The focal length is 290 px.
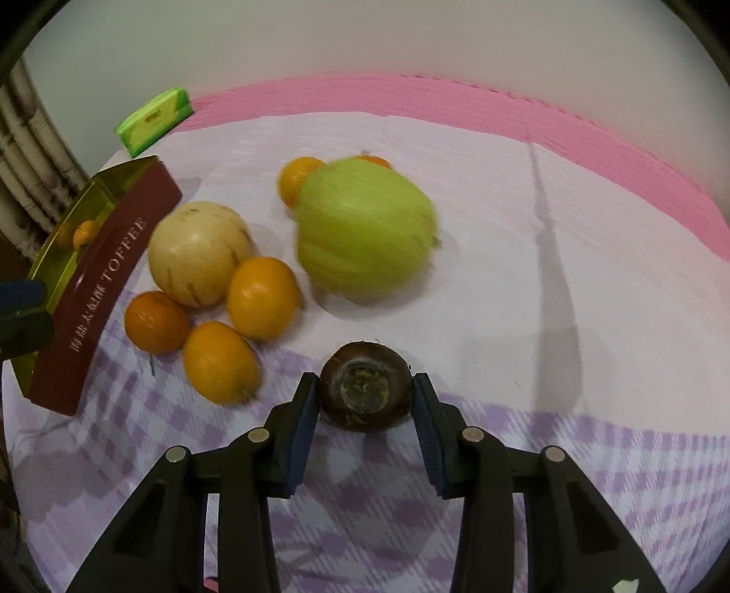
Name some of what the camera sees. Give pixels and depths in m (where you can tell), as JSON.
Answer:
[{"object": "pink mat", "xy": [597, 128]}, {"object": "pale melon", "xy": [199, 253], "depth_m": 0.120}, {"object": "checked cloth", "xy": [578, 454], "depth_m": 0.086}, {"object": "dark brown fruit", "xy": [364, 393], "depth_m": 0.102}, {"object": "green fruit", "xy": [366, 230], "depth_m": 0.101}]

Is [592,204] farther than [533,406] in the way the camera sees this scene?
Yes

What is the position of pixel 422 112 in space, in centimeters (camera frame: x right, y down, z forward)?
(5.9, -19.1, 24.5)

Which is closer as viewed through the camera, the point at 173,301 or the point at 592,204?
the point at 173,301

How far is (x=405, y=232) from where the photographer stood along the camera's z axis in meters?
0.105

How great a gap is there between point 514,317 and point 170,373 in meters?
0.194

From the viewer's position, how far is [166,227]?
121 mm

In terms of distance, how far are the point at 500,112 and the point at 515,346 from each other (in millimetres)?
274

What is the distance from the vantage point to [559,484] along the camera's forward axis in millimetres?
49

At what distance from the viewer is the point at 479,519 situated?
0.044m

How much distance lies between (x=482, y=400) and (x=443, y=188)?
0.458ft

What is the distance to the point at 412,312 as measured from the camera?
0.141 m

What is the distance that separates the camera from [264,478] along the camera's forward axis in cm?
6.2

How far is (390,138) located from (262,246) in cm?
14.5

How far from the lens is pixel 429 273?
151mm

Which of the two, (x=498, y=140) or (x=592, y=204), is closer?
(x=592, y=204)

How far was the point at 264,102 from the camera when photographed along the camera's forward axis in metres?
0.300

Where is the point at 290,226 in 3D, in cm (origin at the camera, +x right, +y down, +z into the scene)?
(-4.8, -4.5, 17.5)
